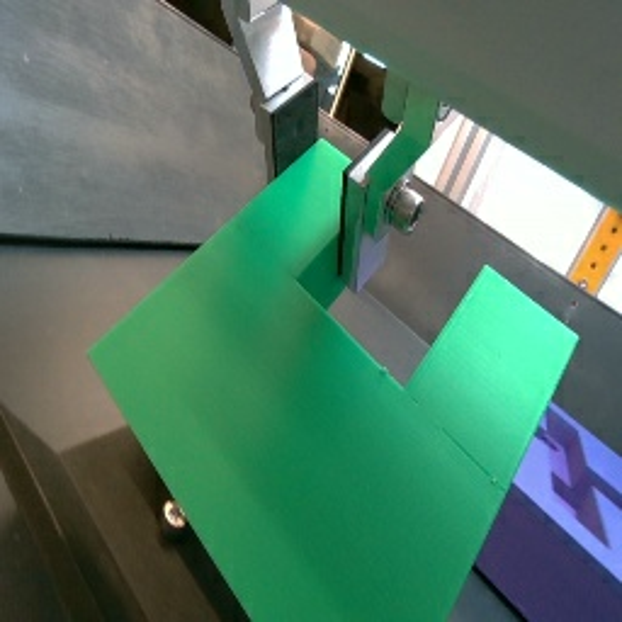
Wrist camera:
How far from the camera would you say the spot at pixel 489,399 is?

0.099 m

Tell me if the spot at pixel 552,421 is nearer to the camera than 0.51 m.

yes

